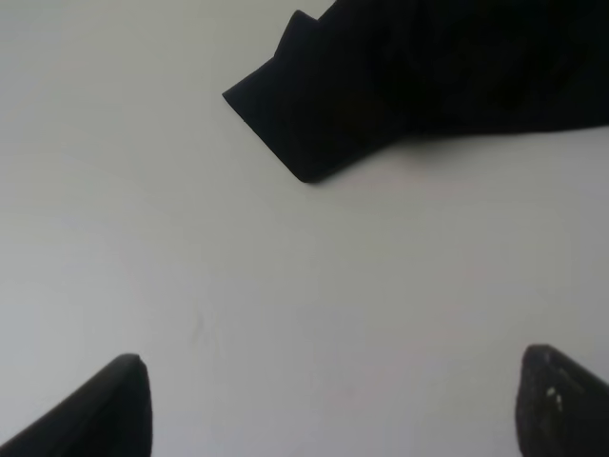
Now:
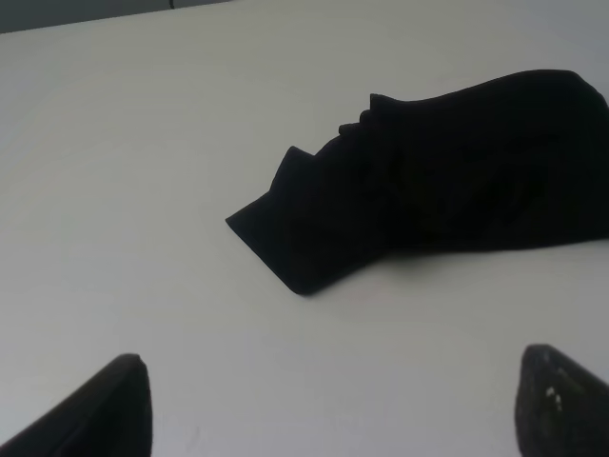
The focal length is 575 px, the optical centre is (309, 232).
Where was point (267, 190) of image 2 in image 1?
[270, 58]
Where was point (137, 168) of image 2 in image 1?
[120, 29]
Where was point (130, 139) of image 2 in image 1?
out of view
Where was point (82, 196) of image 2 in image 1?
[62, 64]
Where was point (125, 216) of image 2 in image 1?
[111, 89]
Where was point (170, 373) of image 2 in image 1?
[173, 267]
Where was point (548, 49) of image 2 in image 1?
out of view
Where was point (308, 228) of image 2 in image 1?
[316, 106]
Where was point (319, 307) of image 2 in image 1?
[326, 196]
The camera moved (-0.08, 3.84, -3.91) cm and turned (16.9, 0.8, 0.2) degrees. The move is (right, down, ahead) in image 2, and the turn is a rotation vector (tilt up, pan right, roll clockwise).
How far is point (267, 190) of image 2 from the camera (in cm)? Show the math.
Same point in image 1: (270, 58)
Lens distortion: small
With the camera's turn undone = (270, 58) rotated by (-16.9, -0.8, -0.2) degrees = (263, 233)
Parallax in y = 233 - 190 = 43 px
Pixels from centre = 233 - 232 = 1 px
Depth = (focal length * move down - pixels from centre * move ahead) / parallax = (575 * 3.84 - 1 * (-3.91)) / 43 = (2208 - (-3.91)) / 43 = 2211.91 / 43 = 51.4 cm
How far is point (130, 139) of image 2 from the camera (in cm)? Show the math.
Same point in image 1: out of view, so can't triangulate
Estimated depth ≈ 54.4 cm
